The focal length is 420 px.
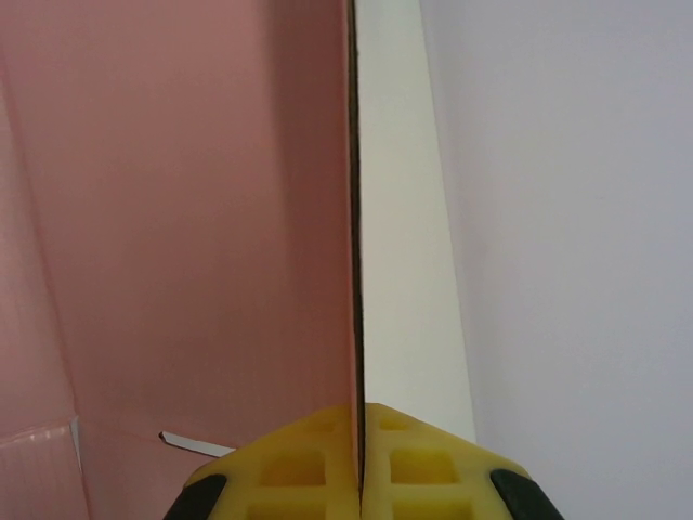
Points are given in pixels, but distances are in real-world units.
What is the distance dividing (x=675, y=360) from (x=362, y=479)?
0.50 meters

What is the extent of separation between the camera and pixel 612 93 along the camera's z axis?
39.6 centimetres

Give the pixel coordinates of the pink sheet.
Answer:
(185, 217)

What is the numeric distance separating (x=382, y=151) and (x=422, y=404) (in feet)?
0.84

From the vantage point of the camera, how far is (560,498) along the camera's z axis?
553 millimetres

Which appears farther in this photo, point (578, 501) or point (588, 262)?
point (578, 501)

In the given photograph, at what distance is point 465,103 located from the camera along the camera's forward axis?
471mm

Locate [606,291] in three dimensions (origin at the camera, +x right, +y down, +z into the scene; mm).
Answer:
(277, 35, 450)

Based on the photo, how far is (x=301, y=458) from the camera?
0.07 metres

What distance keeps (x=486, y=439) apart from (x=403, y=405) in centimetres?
25.9

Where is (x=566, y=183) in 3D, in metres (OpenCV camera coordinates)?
(0.228, -0.080, 0.440)

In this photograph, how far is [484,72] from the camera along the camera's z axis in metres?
0.45

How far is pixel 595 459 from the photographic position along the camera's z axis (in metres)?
0.51

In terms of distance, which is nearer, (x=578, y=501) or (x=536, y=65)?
(x=536, y=65)

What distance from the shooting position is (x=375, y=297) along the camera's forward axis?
1.163 ft

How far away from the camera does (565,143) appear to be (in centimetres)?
43.0

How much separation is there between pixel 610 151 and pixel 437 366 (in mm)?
281

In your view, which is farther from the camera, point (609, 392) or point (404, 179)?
point (609, 392)
